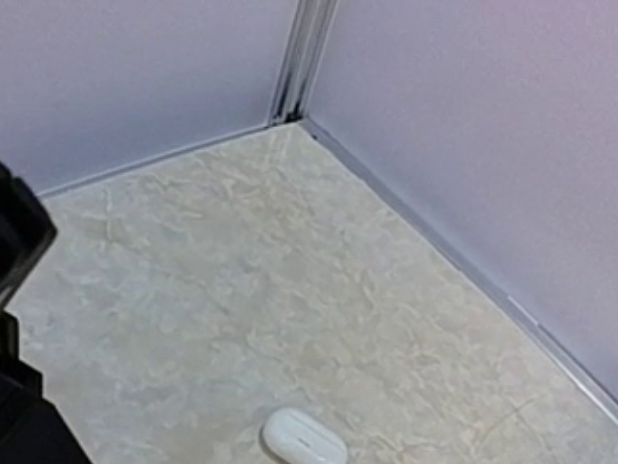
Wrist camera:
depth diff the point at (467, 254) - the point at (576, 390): 4 inches
